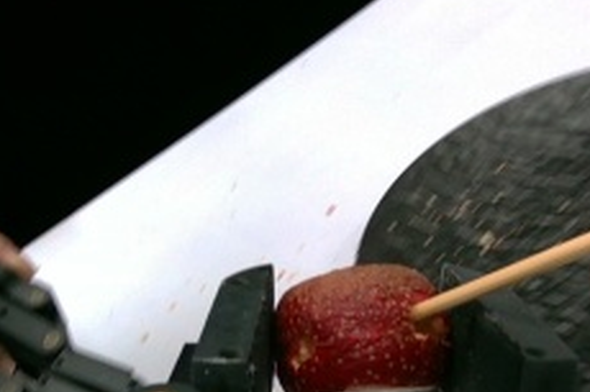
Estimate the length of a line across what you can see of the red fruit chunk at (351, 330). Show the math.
True size ≈ 2.8 cm
Endpoints: (278, 335), (447, 324)
Size in the image = √((447 - 278)² + (335 - 324)²) = 169 px
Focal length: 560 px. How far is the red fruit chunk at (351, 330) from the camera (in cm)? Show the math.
Distance = focal length × true size / size in the image = 560 × 2.8 / 169 = 9.3 cm
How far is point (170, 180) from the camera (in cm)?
49.1
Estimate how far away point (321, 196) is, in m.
0.35
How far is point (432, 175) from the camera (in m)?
0.28
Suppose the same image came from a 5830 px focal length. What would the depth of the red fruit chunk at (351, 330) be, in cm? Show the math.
Distance = focal length × true size / size in the image = 5830 × 2.8 / 169 = 96.6 cm
